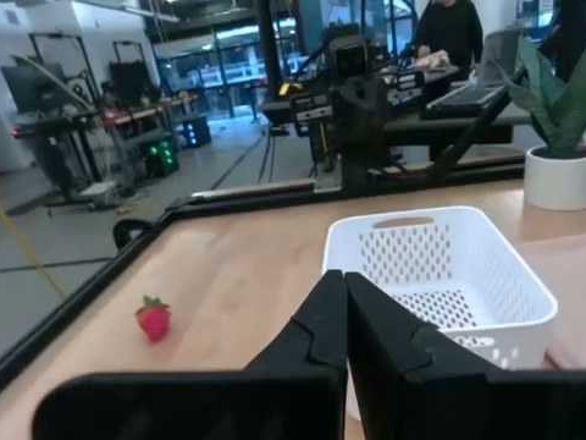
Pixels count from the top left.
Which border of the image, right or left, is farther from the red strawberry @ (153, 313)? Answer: Right.
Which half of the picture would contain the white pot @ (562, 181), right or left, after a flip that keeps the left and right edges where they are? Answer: Right.
